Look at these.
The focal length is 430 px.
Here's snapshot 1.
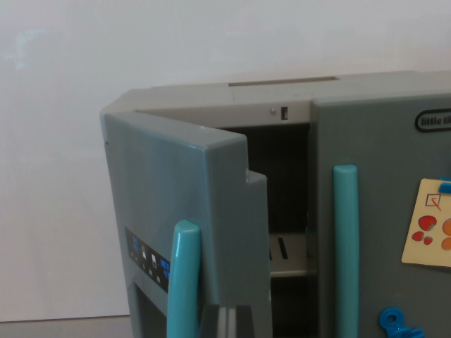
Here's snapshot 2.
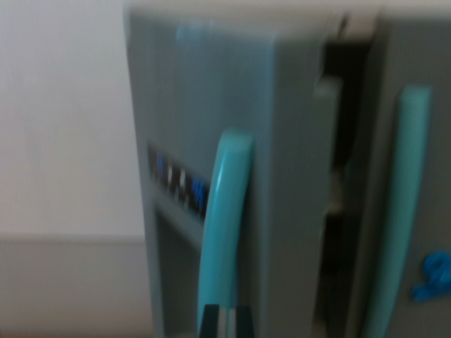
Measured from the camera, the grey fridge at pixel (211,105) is 24.2 cm away.
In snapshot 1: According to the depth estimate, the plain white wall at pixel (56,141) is 58.2 cm from the camera.
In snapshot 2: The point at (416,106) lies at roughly 28.4 cm from the camera.
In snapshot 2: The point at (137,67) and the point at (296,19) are 12.2 cm apart.
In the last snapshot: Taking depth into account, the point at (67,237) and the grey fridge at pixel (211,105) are 45.6 cm apart.
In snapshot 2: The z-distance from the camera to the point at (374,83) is 30.7 cm.
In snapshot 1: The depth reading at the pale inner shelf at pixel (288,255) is 44.1 cm.
